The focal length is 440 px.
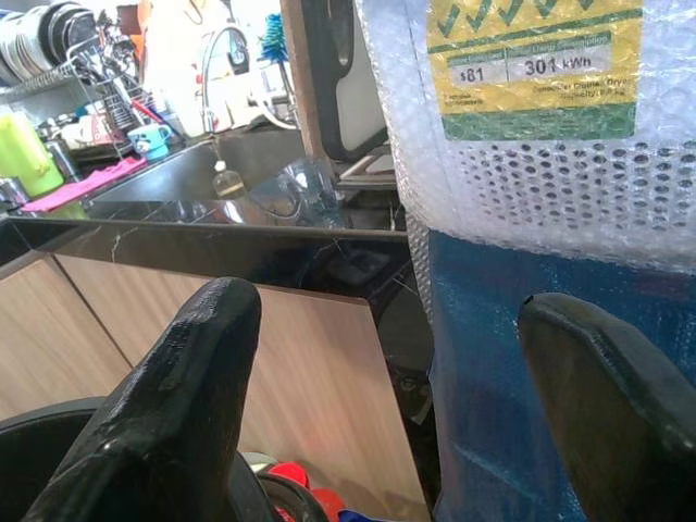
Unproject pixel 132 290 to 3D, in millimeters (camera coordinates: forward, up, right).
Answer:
(954, -64, -479)

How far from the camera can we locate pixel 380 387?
0.573 metres

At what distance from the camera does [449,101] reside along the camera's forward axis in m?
0.211

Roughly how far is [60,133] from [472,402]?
164.5cm

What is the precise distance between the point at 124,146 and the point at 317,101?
3.943 ft

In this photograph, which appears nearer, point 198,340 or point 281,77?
point 198,340

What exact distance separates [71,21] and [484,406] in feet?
4.804

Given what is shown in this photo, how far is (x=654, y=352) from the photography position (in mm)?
68

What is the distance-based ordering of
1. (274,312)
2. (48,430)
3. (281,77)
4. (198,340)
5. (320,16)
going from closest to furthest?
(198,340), (48,430), (320,16), (274,312), (281,77)

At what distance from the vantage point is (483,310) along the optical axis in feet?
0.974

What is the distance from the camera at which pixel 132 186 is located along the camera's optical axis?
3.814 ft

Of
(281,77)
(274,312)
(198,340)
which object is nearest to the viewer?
(198,340)

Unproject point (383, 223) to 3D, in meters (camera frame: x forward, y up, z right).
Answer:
(0.476, 0.041, 0.034)

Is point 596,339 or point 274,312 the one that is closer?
point 596,339

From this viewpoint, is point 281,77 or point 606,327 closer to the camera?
point 606,327

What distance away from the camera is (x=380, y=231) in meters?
0.460

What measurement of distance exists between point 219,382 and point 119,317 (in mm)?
1212

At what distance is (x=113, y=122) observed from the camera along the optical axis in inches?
52.87

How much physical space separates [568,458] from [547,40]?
6.11 inches

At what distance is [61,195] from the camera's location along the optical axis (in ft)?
3.827

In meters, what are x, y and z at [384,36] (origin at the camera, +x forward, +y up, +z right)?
(0.212, 0.109, 0.016)

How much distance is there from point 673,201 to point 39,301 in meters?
1.414

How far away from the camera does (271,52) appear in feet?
2.903
